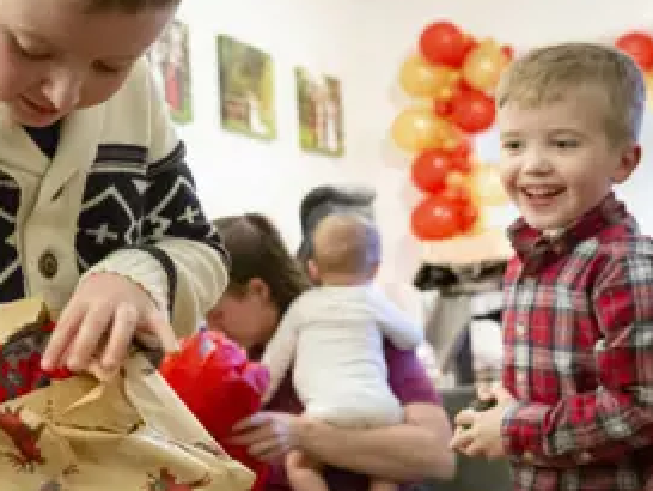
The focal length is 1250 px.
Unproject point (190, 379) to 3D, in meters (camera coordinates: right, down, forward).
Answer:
(-0.22, 0.22, 2.03)

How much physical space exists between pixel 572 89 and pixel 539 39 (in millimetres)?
5370

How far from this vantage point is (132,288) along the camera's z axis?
935mm

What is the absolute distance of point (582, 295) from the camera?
5.64 feet

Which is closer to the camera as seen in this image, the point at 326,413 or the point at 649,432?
the point at 649,432

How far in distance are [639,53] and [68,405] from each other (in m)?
5.57

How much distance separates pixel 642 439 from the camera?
1.64 m

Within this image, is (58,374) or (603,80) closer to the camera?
(58,374)

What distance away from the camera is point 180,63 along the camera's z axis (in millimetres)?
5151

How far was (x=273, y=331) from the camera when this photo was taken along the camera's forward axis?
8.57 feet

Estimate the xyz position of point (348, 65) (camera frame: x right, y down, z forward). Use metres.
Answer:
(0.11, -1.02, 7.20)

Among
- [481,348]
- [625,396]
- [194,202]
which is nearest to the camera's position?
[194,202]

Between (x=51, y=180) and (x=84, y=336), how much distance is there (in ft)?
0.56

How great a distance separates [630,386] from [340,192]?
1528mm

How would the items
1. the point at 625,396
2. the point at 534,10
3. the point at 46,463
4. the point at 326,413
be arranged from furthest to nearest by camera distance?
the point at 534,10 > the point at 326,413 > the point at 625,396 > the point at 46,463

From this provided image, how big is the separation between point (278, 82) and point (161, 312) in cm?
538

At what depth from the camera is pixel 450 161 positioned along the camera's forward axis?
6458 mm

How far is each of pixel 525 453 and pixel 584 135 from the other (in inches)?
17.1

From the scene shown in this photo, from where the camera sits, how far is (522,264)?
1.82 m

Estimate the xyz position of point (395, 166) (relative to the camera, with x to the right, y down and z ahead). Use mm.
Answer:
(381, -446, 7205)

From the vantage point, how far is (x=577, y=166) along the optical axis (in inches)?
68.5

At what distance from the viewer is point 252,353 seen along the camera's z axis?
263 centimetres
